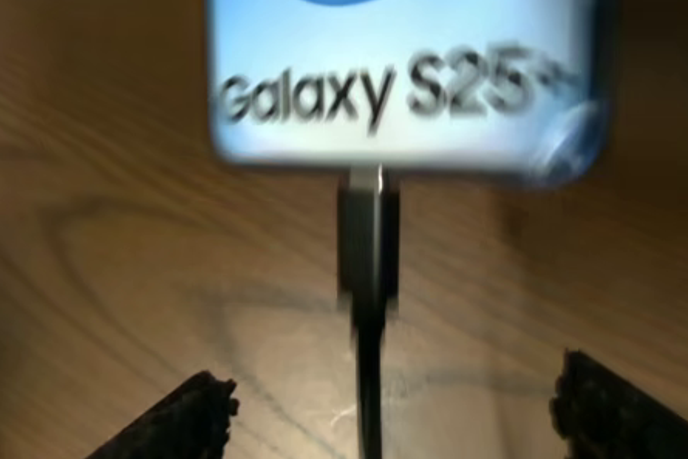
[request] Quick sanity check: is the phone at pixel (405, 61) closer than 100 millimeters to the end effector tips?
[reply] Yes.
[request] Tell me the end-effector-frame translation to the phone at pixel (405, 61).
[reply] 5 millimeters right; 61 millimeters up; 18 millimeters forward.
